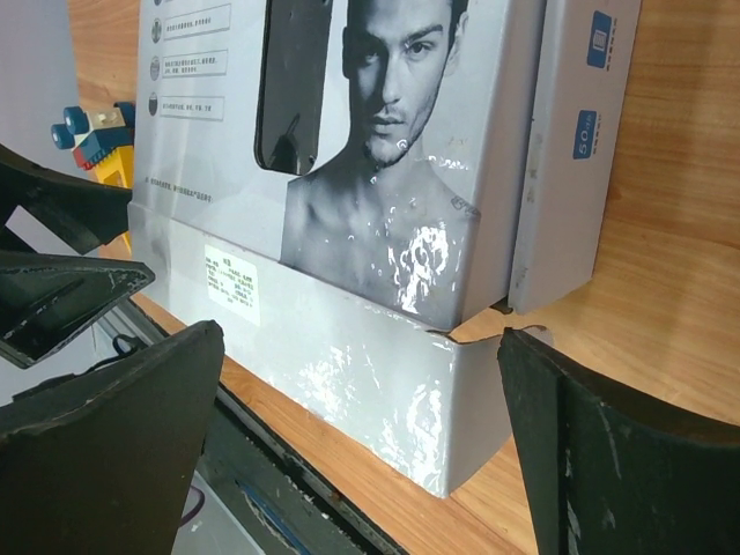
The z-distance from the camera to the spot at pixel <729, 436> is 0.067m.
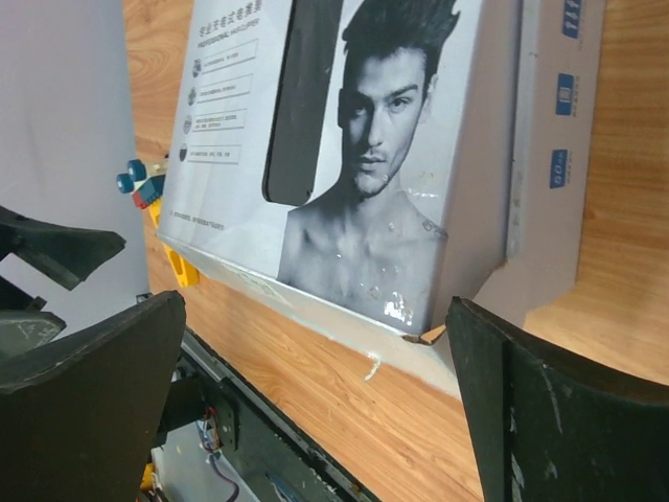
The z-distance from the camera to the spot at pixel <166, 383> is 0.134m.
